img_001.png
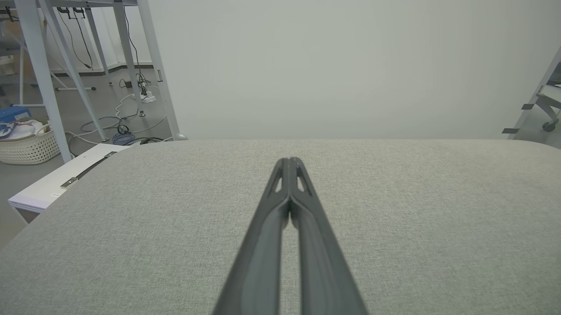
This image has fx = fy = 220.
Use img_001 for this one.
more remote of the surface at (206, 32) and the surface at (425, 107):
The surface at (425, 107)
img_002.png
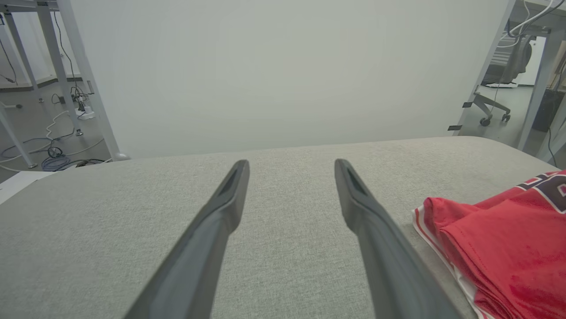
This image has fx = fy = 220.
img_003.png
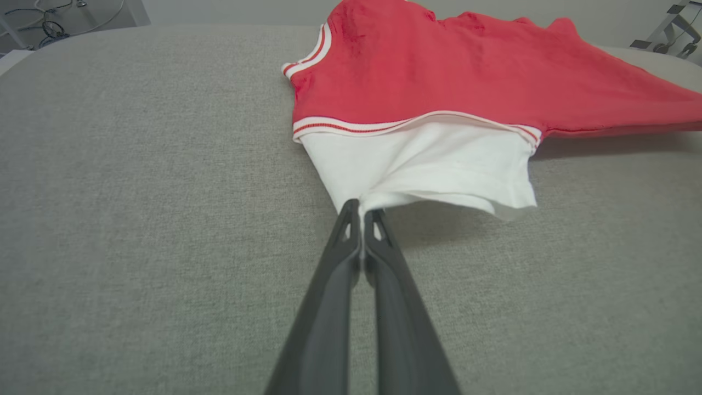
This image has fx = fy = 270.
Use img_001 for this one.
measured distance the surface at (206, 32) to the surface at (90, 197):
46.5 cm
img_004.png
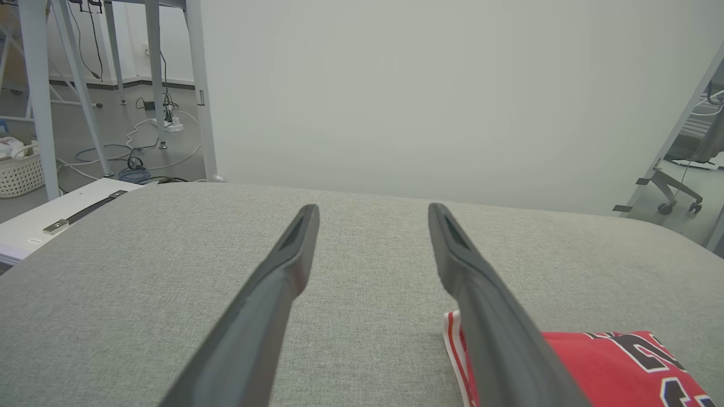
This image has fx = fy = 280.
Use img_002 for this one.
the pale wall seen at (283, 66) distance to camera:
58.7 cm
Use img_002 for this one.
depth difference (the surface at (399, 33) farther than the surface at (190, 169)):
23.0 cm
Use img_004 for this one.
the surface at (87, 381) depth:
18.0 cm
